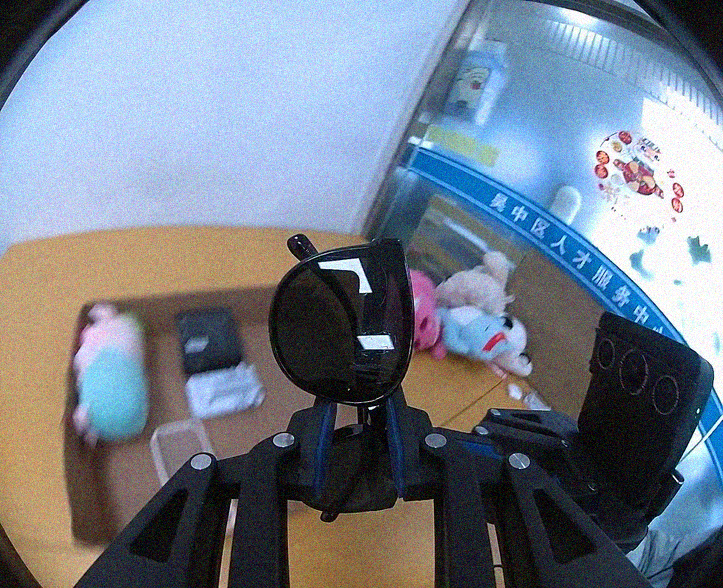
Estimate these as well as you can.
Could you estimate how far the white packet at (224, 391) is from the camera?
Roughly 34.6 centimetres.
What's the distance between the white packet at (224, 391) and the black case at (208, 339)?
Roughly 8.5 centimetres.
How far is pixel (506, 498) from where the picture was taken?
Roughly 5.5 centimetres.
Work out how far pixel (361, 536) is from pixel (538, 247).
Roughly 81.0 centimetres.
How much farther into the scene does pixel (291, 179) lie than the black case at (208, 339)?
Roughly 42.5 centimetres.
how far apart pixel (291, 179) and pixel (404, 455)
Roughly 89.7 centimetres.
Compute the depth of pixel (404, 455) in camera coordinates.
Roughly 7.1 centimetres.
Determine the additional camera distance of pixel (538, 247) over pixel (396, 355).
Roughly 58.0 centimetres.
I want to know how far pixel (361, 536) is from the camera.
Roughly 27.5 centimetres.
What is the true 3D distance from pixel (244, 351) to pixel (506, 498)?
Roughly 45.3 centimetres.
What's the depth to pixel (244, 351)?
Roughly 44.0 centimetres.
